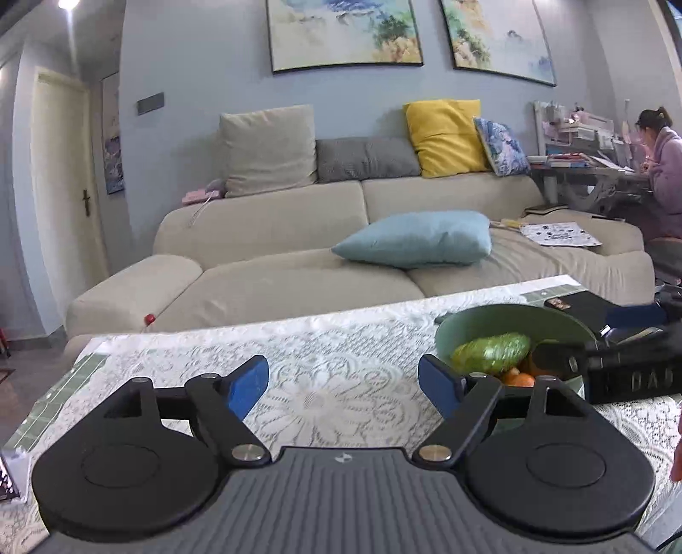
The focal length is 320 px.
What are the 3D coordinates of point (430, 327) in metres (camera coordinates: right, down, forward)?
(0.155, 0.076, 0.546)

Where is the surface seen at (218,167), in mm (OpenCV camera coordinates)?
(-615, -581, 1420)

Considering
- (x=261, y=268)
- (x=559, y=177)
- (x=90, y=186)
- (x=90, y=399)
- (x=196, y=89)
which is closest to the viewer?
(x=90, y=399)

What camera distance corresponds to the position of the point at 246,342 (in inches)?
22.38

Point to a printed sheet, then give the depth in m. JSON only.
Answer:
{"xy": [559, 234], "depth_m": 1.020}

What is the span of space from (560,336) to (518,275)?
47.6cm

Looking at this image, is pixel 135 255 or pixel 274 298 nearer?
pixel 274 298

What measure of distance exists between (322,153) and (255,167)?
315mm

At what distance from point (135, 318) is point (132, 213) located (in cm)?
101.3

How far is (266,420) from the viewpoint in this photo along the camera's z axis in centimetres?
35.8

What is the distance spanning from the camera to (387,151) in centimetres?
139.7

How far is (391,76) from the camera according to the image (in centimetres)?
138.3

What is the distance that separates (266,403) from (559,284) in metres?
0.693

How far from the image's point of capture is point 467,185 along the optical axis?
1.392 metres

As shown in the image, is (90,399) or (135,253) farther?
(135,253)

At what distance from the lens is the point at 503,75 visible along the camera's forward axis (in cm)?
140.4

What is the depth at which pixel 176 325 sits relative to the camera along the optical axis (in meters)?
0.705

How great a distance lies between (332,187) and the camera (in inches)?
54.26
